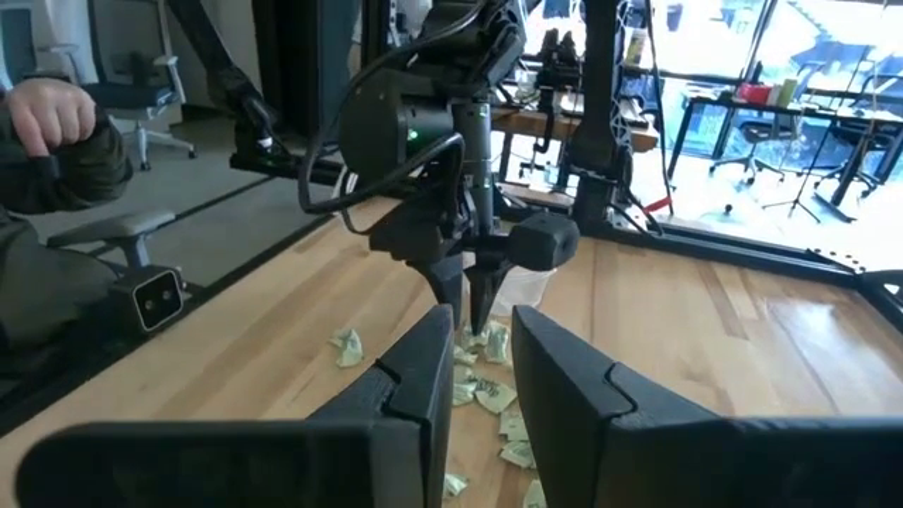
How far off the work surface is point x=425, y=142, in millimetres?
Approx. 193 mm

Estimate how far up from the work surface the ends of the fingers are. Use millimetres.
Approx. 208 mm

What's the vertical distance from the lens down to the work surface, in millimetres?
Approx. 273 mm

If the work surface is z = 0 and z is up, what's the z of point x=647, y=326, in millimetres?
Approx. 0 mm

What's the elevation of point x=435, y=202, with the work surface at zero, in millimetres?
Approx. 145 mm

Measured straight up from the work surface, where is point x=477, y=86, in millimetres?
Approx. 230 mm

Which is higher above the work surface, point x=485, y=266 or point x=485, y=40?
Point x=485, y=40

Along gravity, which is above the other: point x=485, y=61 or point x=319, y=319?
Point x=485, y=61

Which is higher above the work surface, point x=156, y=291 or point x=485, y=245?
Point x=485, y=245

